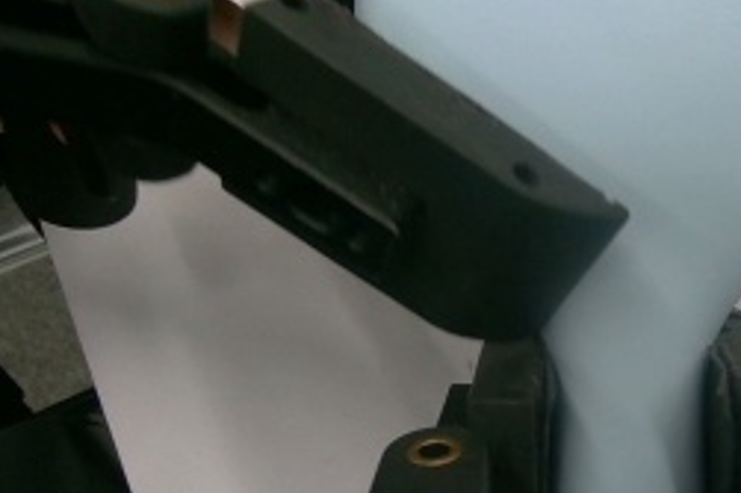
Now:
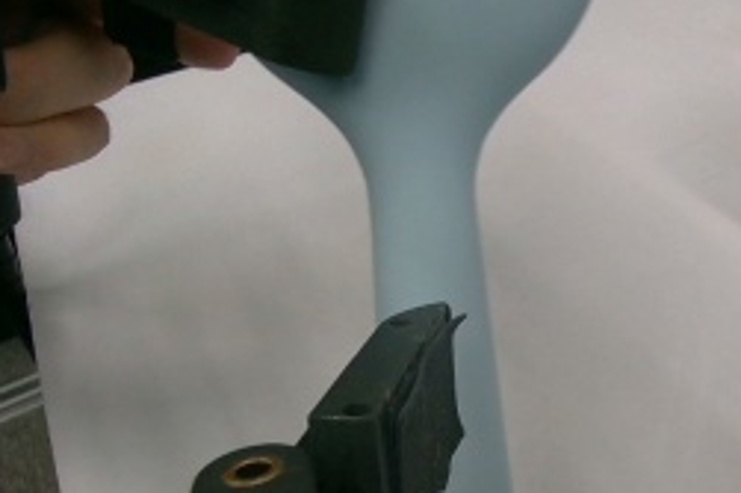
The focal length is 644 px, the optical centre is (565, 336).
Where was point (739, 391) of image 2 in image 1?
out of view
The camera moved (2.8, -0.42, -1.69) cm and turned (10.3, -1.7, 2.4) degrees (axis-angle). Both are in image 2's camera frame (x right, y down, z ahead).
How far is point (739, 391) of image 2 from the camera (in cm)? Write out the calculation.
Same point in image 1: out of view, so can't triangulate
Depth by eye ~ 21.8 cm
